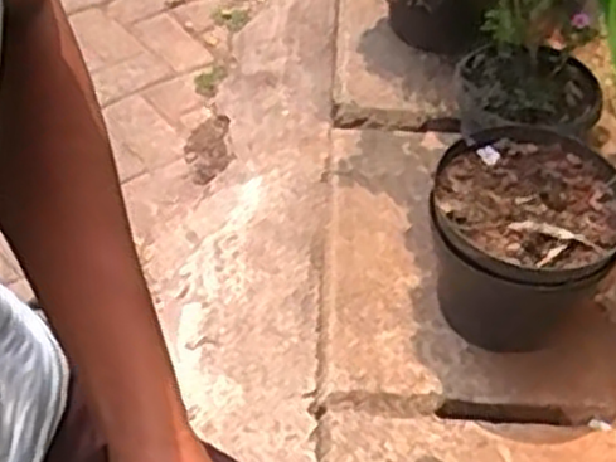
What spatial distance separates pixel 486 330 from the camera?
1.56 m

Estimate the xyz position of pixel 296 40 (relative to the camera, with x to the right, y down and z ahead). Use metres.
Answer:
(-0.024, -0.405, 2.069)

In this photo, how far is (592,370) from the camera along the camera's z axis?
1.46m

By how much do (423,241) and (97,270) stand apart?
1217mm

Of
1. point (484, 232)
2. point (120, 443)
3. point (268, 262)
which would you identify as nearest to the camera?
point (120, 443)

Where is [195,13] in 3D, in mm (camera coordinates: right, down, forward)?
(-263, -511, 2281)

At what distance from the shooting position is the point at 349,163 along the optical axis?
1.73m

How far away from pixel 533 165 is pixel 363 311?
0.34 metres

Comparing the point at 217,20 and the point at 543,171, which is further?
the point at 217,20

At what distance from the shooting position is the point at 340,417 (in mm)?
1396

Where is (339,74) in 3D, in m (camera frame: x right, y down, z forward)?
(0.062, -0.307, 1.912)

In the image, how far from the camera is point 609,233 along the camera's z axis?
4.311 feet

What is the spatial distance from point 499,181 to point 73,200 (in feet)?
3.48

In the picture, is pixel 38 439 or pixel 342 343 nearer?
pixel 38 439

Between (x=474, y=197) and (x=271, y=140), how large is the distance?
591mm

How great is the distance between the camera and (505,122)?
1515mm

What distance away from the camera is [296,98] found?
6.313 ft

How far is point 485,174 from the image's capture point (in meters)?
1.41

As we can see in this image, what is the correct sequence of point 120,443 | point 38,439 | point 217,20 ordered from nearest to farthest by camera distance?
point 120,443, point 38,439, point 217,20

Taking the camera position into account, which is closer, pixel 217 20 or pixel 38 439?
pixel 38 439

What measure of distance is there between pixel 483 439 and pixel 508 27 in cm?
64.1

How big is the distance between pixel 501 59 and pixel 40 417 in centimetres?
114.9

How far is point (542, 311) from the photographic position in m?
1.56
